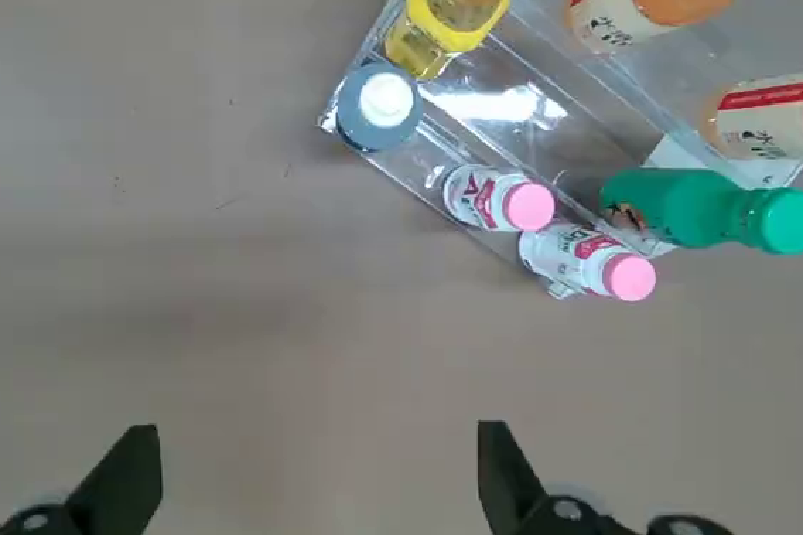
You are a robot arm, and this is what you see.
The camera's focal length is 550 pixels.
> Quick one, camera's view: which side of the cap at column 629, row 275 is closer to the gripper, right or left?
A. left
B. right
A.
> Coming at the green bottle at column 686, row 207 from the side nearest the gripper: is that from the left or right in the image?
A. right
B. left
B.
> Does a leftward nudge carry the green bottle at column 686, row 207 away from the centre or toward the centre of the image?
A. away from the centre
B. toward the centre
B.
